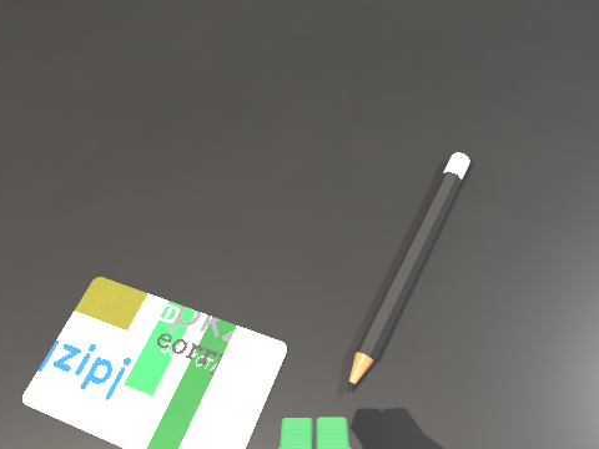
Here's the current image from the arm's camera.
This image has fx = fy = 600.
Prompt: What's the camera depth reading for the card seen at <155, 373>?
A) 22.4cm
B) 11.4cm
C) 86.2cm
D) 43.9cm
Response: A

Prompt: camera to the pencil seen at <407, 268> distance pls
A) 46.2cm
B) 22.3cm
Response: B

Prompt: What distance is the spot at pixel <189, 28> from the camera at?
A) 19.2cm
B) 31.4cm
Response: B

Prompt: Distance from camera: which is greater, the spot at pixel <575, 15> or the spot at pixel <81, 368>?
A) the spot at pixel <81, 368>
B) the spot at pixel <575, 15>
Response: B

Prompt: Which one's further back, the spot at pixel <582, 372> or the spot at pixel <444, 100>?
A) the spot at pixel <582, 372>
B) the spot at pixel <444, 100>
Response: B

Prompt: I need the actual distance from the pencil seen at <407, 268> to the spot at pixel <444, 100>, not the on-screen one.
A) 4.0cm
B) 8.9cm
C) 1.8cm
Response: B

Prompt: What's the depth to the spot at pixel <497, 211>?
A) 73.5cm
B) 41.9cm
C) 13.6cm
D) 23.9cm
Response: D

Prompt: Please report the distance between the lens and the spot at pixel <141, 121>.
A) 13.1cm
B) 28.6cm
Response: B

